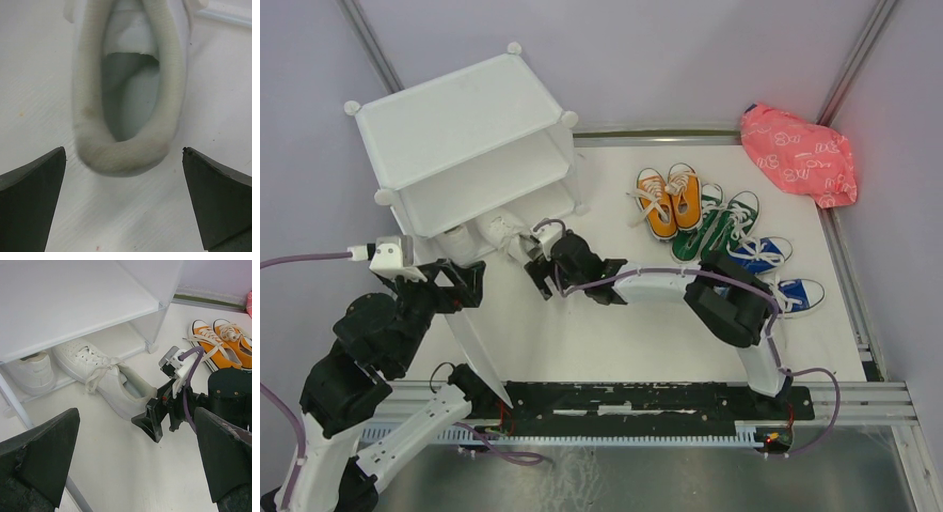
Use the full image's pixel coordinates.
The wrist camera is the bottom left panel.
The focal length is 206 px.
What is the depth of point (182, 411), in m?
0.358
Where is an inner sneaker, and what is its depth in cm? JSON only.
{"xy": [30, 368], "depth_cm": 39.1}
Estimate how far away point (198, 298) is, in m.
0.852
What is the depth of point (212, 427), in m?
0.108
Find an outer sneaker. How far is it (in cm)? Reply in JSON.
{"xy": [112, 386], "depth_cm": 43.8}
